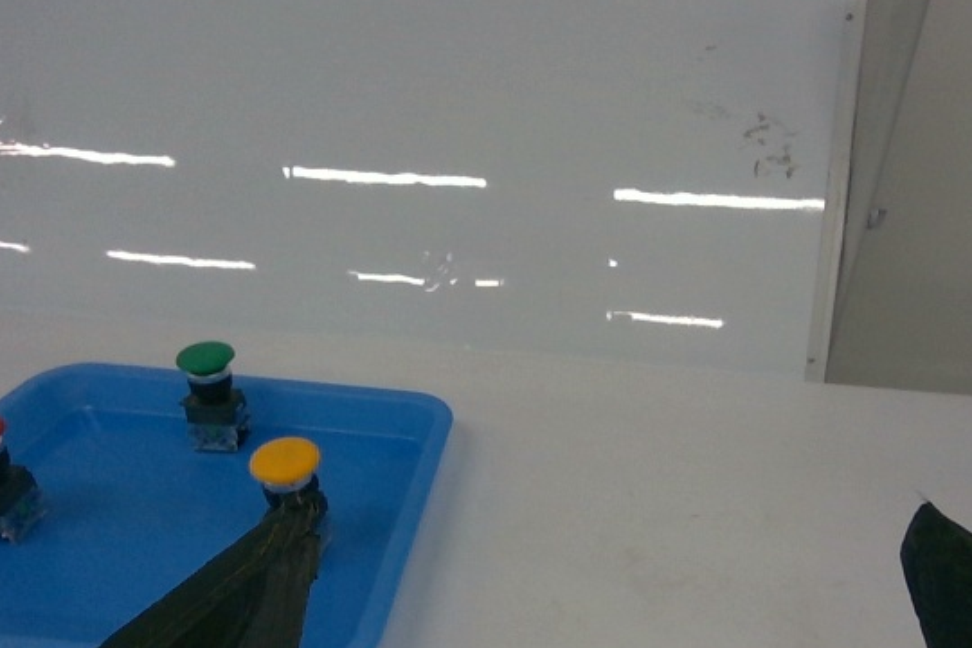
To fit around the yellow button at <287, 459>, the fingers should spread 1.5in.
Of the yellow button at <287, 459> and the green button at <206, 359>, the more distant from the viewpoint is the green button.
